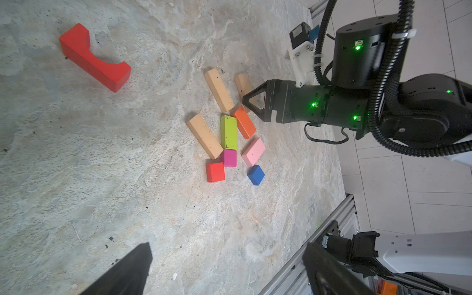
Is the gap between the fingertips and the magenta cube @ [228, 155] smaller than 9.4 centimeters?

no

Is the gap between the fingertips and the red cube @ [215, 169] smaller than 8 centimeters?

no

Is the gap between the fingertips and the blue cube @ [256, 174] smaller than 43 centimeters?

yes

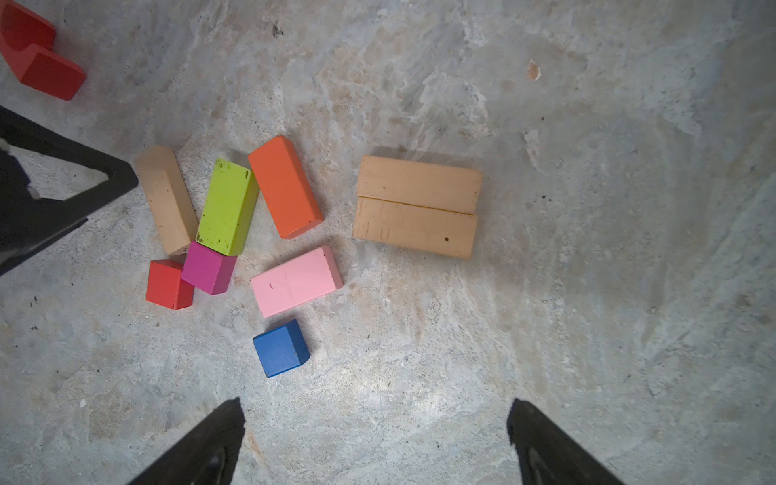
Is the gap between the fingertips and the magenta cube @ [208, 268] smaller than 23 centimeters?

yes

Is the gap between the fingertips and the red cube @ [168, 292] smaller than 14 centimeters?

no

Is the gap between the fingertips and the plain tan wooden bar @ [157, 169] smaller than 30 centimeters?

yes

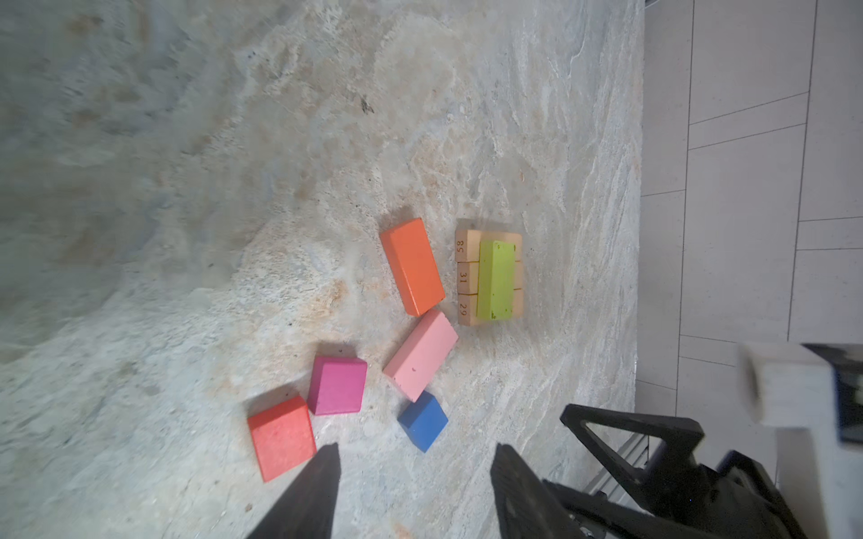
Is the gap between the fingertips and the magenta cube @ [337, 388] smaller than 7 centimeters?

no

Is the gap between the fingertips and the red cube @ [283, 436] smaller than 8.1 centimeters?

no

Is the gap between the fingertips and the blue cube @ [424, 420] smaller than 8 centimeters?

no

